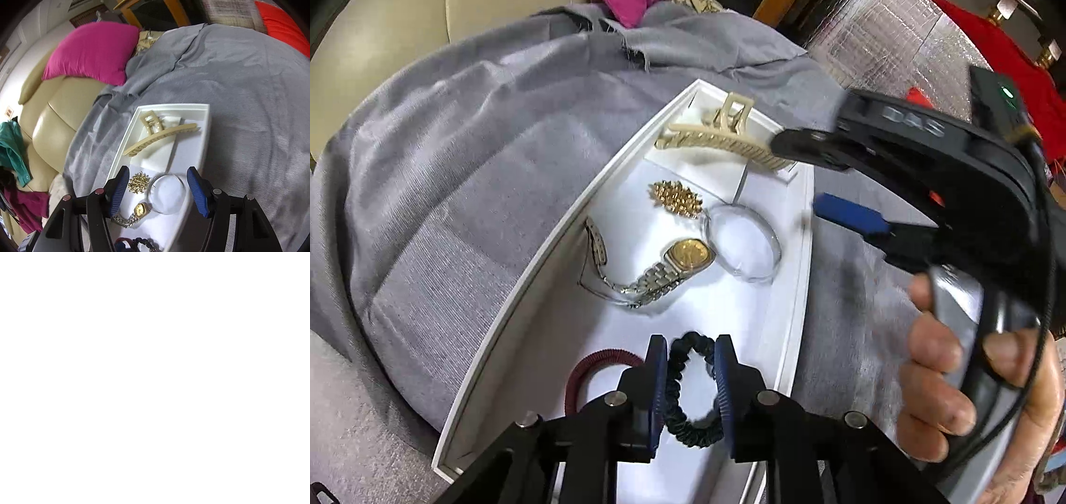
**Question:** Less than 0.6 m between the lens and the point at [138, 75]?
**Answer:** yep

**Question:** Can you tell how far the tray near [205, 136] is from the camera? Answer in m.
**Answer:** 0.138 m

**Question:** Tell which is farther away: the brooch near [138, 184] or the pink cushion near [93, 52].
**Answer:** the pink cushion

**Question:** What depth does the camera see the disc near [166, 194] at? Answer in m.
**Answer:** 0.159 m

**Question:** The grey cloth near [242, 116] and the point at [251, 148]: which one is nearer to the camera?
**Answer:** the point at [251, 148]

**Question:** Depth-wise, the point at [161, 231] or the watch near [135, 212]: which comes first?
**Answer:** the point at [161, 231]

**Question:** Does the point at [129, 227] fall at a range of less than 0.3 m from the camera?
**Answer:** yep

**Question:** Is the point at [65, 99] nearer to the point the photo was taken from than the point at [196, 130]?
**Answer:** nope

